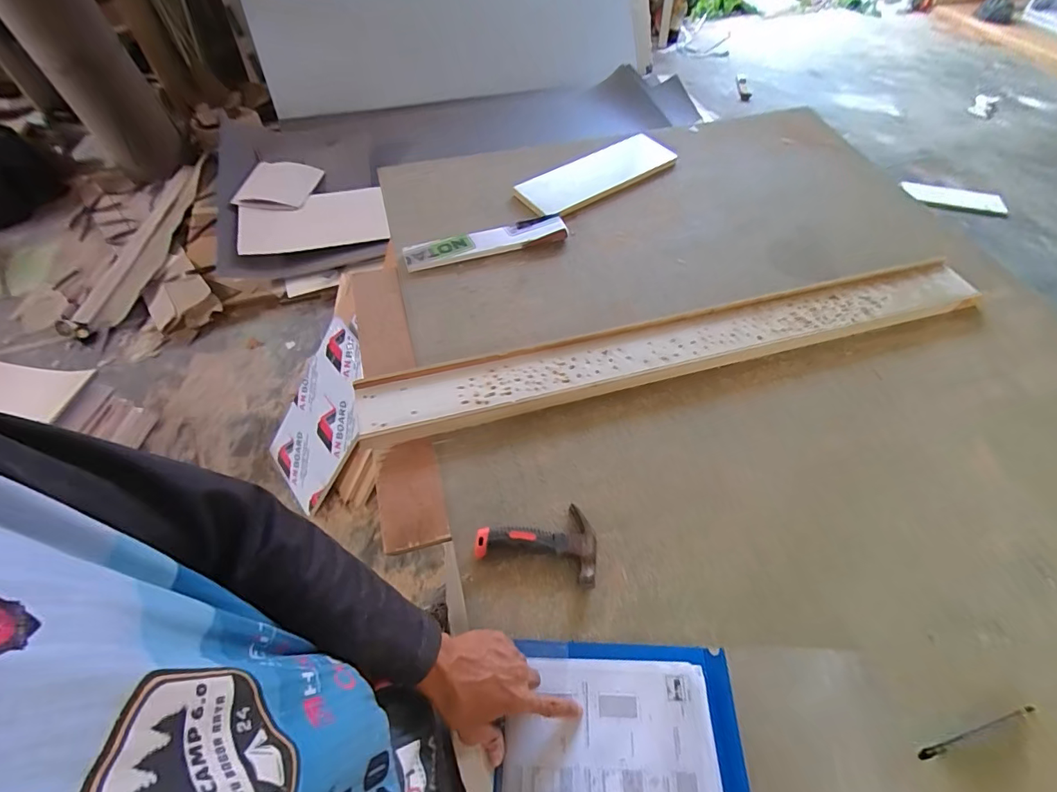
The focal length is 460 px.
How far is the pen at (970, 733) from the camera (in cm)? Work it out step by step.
Edge pixels: (917, 757), (1036, 708)
Actual size across the line of sight ≈ 14.3 cm
Size in the image = √((1036 - 917)² + (757 - 708)²) = 129 px
Depth = focal length × actual size / size in the image = 460 × 14.3 / 129 = 51.0 cm
